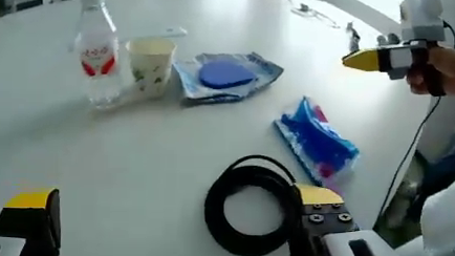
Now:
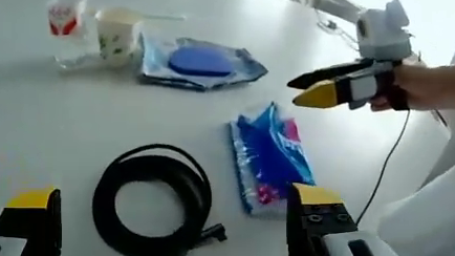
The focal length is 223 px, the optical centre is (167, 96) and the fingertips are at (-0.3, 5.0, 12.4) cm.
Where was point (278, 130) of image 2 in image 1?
[314, 117]
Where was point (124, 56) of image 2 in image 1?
[163, 84]
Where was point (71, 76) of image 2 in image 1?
[110, 115]
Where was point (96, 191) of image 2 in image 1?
[206, 207]
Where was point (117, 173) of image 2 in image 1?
[221, 188]
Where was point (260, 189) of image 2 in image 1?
[318, 166]
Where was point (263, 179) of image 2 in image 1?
[318, 158]
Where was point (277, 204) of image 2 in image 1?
[336, 174]
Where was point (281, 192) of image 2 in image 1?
[334, 165]
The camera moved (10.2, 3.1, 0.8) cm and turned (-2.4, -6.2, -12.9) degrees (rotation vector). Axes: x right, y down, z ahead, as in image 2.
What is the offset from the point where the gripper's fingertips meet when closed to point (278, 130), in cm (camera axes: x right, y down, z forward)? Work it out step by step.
Same point in image 1: (314, 117)
Lens distortion: too large to triangulate
Depth ≈ 25.8 cm
Right of the camera ≈ 14.2 cm
Down from the camera ≈ 4.4 cm
Offset = (right, down, depth) − fingertips = (14.2, 4.4, 25.8) − (-0.3, 5.0, 12.4) = (14.5, -0.6, 13.4) cm
If I closed now, would that point be between the fingertips? no
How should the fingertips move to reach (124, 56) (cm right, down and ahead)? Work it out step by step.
Same point in image 1: (163, 84)
Lens distortion: small
Corrected for the turn = (163, 84) rotated by (2.4, 6.2, 12.9) degrees = (191, 77)
Shift in x = 191 − 124 = 67 px
Pixels from centre = 191 − 167 = 24 px
Depth = (focal length × move right − pixels from centre × move ahead) ÷ shift = (223 × 10.2 − 24 × 0.8) ÷ 67 = (2274.6 − 19.2) ÷ 67 = 2255.4 ÷ 67 = 33.7 cm
Right of the camera ≈ -6.7 cm
Down from the camera ≈ -6.2 cm
Offset = (right, down, depth) − fingertips = (-6.7, -6.2, 33.7) − (-0.3, 5.0, 12.4) = (-6.4, -11.2, 21.3) cm
If I closed now, would that point be between the fingertips? no
